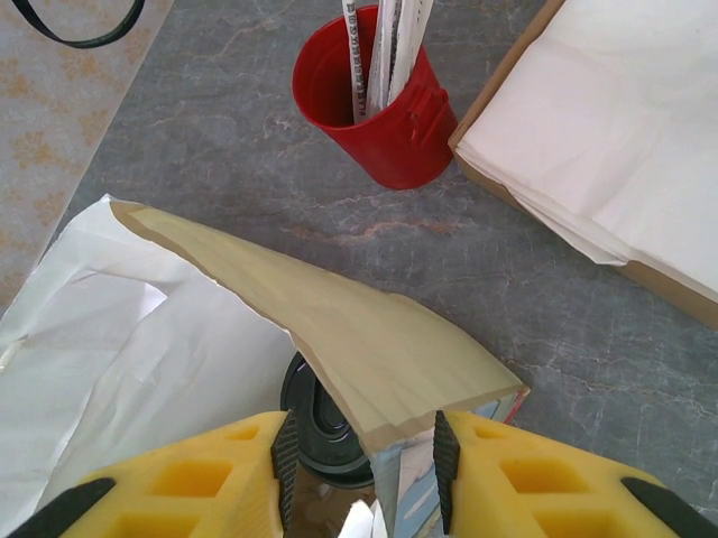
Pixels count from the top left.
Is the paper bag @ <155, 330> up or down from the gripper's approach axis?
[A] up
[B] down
B
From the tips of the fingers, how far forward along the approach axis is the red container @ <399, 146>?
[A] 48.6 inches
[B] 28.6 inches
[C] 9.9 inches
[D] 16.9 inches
C
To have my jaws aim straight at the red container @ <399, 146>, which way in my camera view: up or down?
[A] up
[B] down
A
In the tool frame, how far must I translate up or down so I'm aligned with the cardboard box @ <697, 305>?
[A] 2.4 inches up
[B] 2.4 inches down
B
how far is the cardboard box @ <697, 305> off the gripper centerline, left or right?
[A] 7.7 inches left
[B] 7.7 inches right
B
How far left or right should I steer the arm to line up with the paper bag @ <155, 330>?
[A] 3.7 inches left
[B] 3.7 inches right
A
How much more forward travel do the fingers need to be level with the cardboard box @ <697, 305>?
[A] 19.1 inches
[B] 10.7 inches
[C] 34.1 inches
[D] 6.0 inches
D
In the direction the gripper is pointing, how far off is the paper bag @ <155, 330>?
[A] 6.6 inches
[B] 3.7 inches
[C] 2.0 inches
B
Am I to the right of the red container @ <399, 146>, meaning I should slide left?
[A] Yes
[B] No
B
